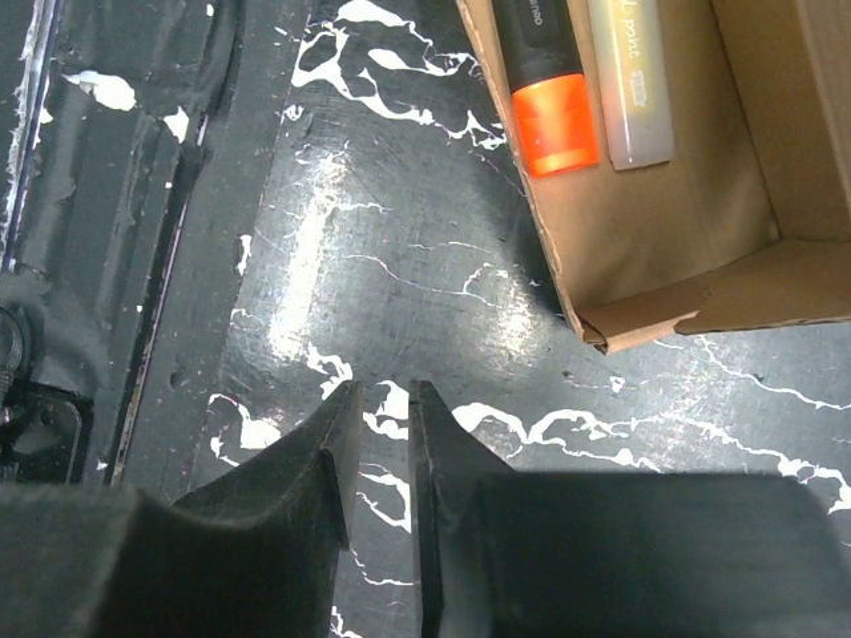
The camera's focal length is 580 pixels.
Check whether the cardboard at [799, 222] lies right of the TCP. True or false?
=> True.
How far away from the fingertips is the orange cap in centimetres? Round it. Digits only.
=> 13
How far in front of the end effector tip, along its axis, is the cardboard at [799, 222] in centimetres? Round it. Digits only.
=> 8
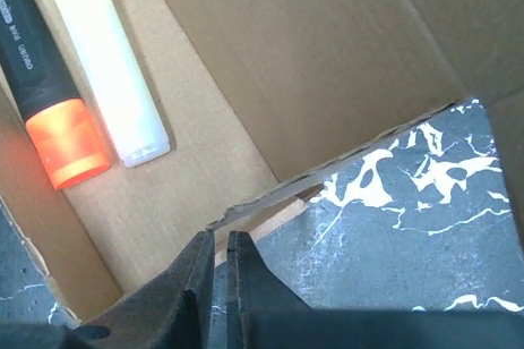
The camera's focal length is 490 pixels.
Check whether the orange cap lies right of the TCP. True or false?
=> False.
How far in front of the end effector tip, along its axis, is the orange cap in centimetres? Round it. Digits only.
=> 7
